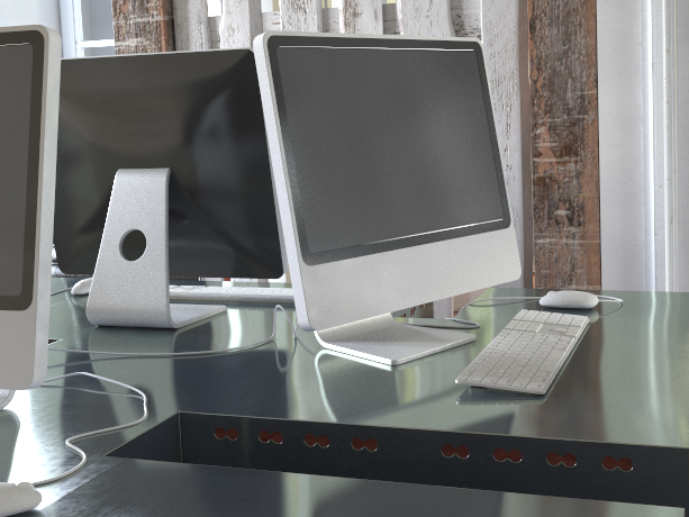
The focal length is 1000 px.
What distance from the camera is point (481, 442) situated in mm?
1148

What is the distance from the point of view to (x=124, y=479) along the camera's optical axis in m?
1.07

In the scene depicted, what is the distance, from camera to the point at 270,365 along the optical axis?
1.49 metres

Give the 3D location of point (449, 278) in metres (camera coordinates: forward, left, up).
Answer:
(1.56, -0.16, -0.03)

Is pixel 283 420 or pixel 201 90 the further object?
pixel 201 90

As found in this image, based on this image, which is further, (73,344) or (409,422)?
(73,344)

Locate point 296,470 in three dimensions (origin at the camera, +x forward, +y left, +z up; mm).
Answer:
(1243, 58, -259)

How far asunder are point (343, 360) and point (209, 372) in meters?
0.20

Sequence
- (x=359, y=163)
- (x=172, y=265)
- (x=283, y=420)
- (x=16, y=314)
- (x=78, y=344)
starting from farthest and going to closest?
(x=172, y=265) > (x=78, y=344) > (x=359, y=163) > (x=283, y=420) > (x=16, y=314)

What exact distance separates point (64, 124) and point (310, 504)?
43.8 inches

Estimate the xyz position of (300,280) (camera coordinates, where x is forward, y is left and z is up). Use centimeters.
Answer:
(136, 6, -3)

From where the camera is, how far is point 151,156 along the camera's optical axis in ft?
5.90

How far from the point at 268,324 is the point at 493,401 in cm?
61

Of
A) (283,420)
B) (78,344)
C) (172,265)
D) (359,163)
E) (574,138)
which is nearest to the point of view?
(283,420)

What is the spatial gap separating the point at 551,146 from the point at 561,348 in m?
1.26

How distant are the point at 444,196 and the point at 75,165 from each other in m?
0.73

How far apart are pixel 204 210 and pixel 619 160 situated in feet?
4.09

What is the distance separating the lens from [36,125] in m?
1.15

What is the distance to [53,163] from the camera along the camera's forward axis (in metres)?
1.16

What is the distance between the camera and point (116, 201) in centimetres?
181

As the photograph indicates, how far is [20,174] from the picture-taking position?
45.5 inches

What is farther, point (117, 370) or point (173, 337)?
point (173, 337)

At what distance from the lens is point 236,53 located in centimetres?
170
